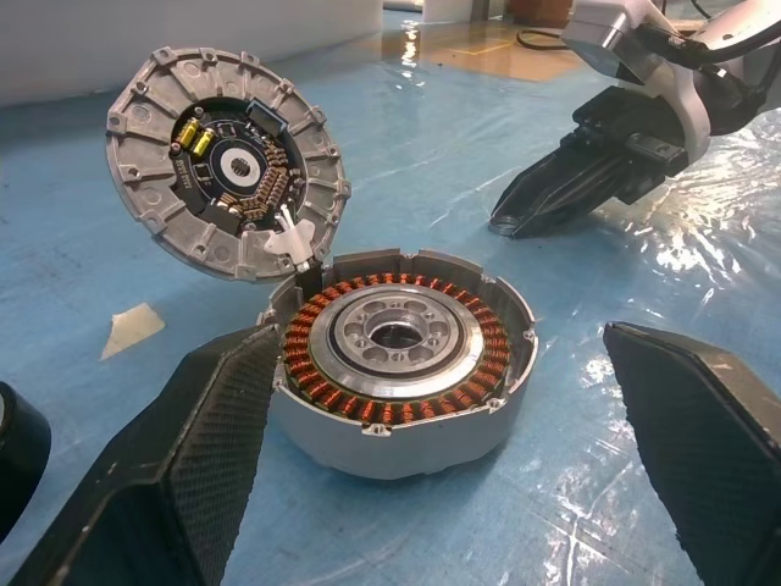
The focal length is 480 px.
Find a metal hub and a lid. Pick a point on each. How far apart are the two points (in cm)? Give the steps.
Metal hub: pixel (386, 341), depth ~ 16.6 cm
Lid: pixel (226, 164), depth ~ 17.5 cm
Difference across the image ~ 8.7 cm
Depth difference = 17.5 - 16.6 = 0.9 cm
Straight-line distance = sqrt(difference across the image**2 + depth difference**2) = sqrt(8.7**2 + 0.9**2) = 8.7 cm
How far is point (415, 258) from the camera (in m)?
0.19
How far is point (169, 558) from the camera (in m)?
0.06
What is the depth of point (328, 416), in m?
0.12
